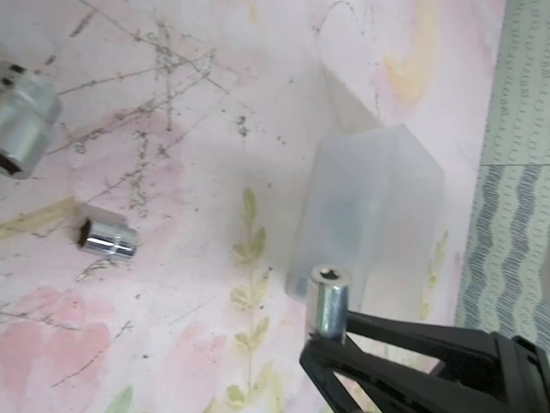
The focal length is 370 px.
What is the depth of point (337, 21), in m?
0.314
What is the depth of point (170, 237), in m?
0.223
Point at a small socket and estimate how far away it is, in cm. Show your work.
Position in the image: (108, 237)
Endpoints: (80, 232), (136, 245)
Apparent size = sqrt((136 - 80)^2 + (245 - 232)^2) = 57 px
True size ≈ 2.7 cm
Distance from the camera = focal length * true size / apparent size = 370 * 2.7 / 57 = 17.5 cm
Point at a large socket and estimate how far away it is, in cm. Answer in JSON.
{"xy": [5, 120], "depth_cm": 13.3}
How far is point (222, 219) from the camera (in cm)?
25.0
